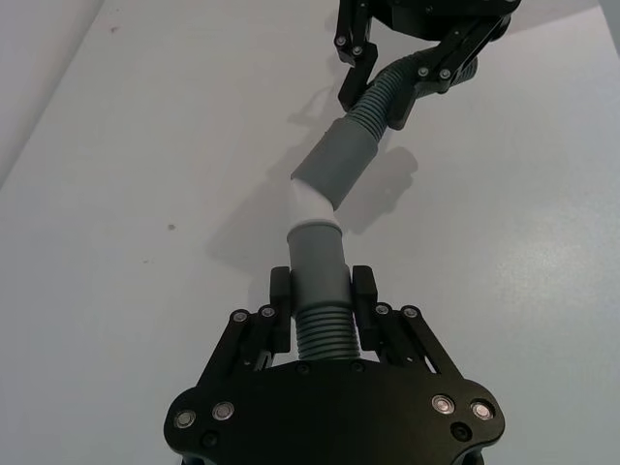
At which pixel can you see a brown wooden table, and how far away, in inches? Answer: no brown wooden table in view
Is there a pipe in this image? (Y/N) Answer: Y
Is the spot at (207, 145) or is the spot at (579, 378) the farther one from the camera? Answer: the spot at (207, 145)
distance from camera to the spot at (80, 287)? Answer: 8.9 in
